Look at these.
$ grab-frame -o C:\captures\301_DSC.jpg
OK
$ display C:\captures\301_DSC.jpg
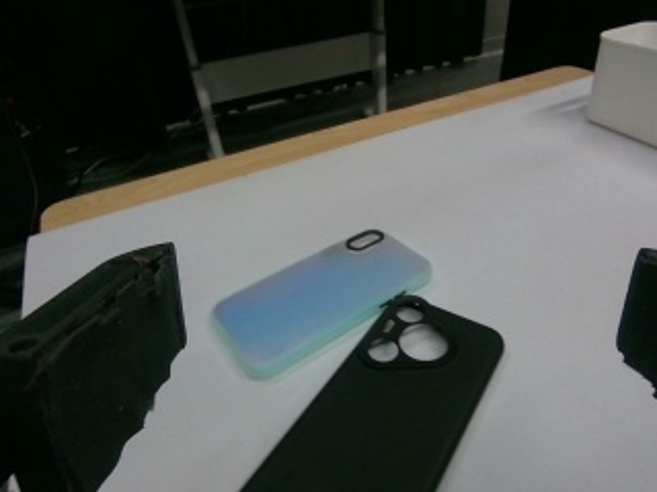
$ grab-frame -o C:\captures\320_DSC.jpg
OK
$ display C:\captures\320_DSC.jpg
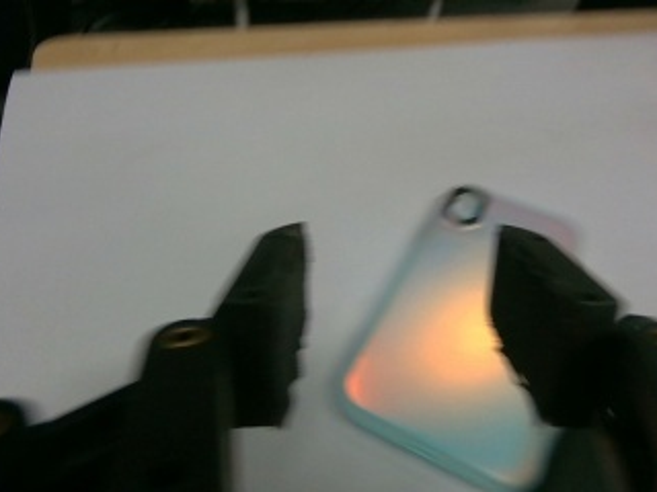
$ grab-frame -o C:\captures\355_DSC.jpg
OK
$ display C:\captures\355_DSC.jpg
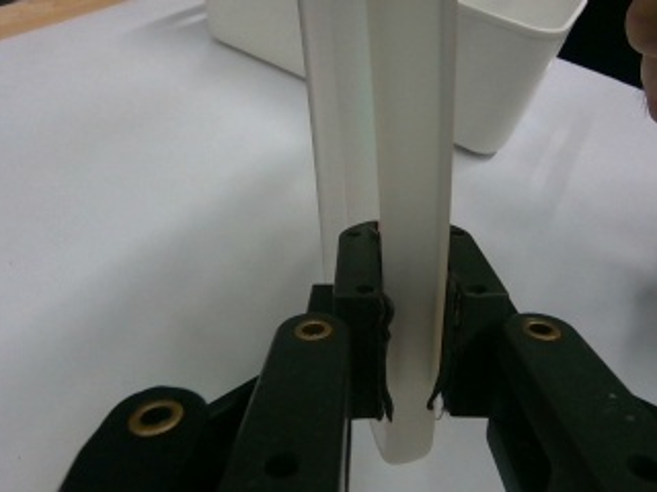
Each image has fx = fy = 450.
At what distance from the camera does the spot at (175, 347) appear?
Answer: 19.9 cm, roughly.
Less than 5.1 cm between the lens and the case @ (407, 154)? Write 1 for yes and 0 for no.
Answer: 0
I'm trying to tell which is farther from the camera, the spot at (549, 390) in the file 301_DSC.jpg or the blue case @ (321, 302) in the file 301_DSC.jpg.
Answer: The blue case @ (321, 302) in the file 301_DSC.jpg, it's more distant.
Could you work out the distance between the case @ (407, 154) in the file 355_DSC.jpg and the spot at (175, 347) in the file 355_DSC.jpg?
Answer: I'd say 16.6 cm.
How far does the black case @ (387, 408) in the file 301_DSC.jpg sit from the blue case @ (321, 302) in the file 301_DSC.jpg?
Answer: The distance is about 9.0 cm.
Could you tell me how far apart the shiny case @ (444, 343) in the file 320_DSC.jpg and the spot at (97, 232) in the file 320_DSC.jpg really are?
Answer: Estimated: 16.6 cm.
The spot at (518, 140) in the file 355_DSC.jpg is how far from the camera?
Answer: I'd estimate 33.5 cm.
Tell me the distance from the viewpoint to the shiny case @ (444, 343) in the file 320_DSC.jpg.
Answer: The depth is 18.6 cm.
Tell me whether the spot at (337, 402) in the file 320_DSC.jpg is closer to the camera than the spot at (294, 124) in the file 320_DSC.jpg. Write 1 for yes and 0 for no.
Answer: 1
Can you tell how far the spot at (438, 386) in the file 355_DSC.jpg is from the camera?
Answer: The depth is 7.9 cm.
